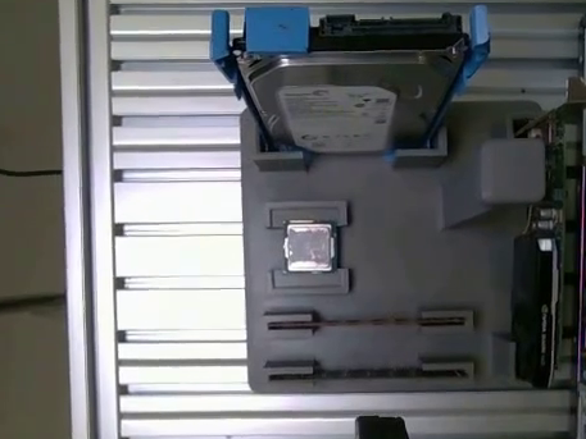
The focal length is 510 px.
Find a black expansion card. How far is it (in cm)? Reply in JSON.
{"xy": [535, 303], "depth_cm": 30.0}
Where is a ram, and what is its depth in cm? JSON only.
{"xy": [369, 323], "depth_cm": 36.2}
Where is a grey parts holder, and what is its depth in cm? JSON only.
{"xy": [376, 256], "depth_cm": 36.2}
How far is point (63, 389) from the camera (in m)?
1.172
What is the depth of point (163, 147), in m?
0.366
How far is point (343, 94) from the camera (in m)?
0.248
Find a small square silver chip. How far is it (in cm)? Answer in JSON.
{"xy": [308, 247], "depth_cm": 35.0}
